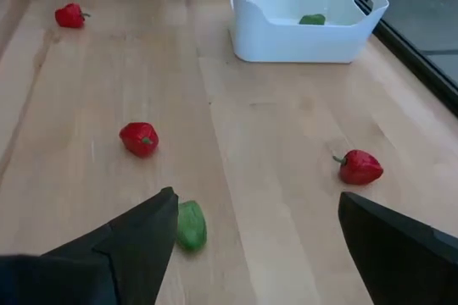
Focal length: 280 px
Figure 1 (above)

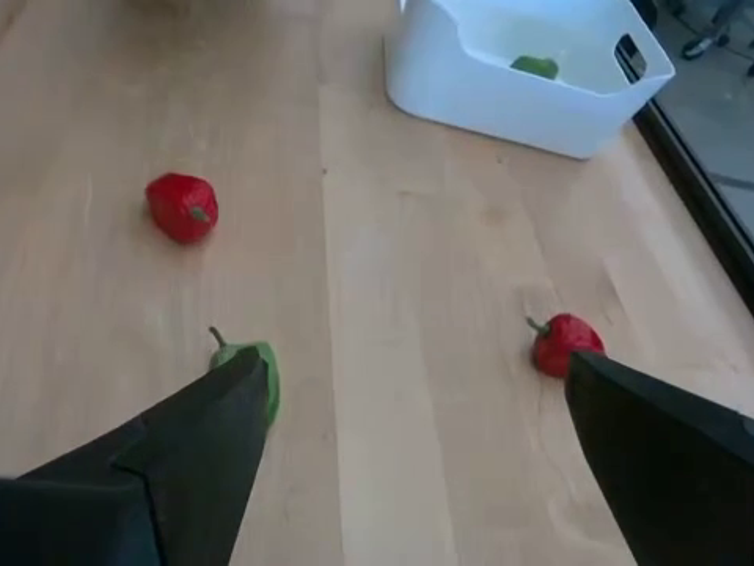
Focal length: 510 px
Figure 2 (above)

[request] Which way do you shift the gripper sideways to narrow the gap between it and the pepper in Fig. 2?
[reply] right
